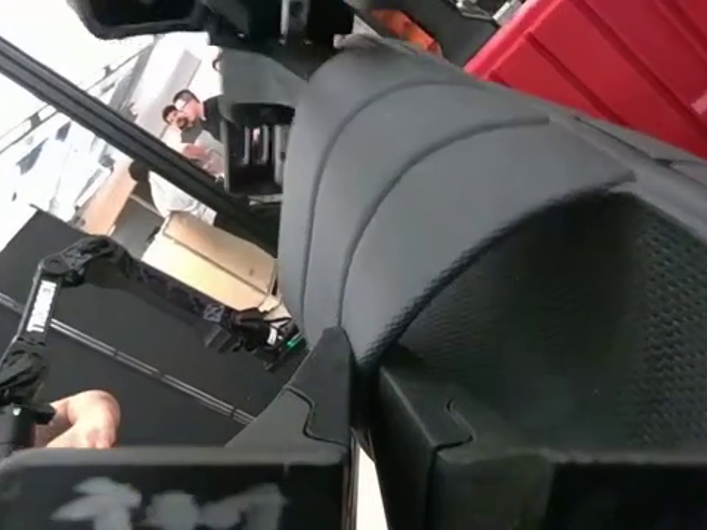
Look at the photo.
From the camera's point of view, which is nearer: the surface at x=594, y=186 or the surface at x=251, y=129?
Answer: surface at x=594, y=186
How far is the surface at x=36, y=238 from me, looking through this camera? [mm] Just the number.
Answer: 2011
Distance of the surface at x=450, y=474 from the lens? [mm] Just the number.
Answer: 55
